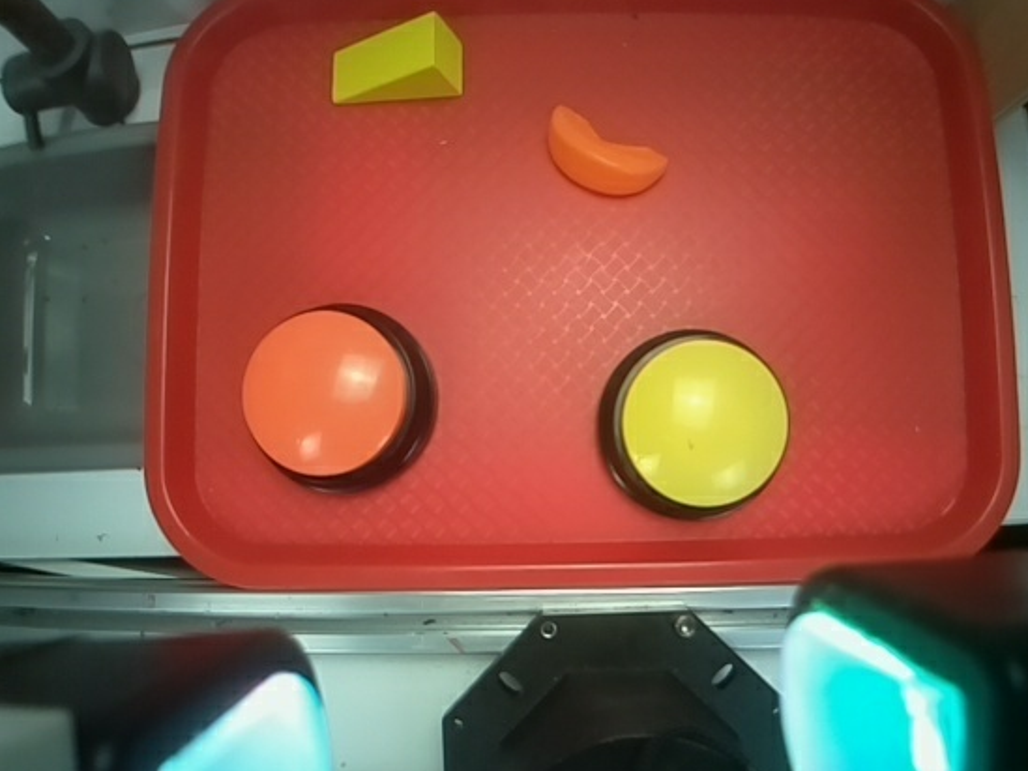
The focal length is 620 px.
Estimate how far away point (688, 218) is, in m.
0.30
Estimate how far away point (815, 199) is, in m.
0.30
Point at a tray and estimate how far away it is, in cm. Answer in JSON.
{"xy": [873, 268], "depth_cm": 29.9}
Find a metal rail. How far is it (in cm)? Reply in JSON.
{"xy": [555, 605], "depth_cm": 27.6}
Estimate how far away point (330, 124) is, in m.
0.30
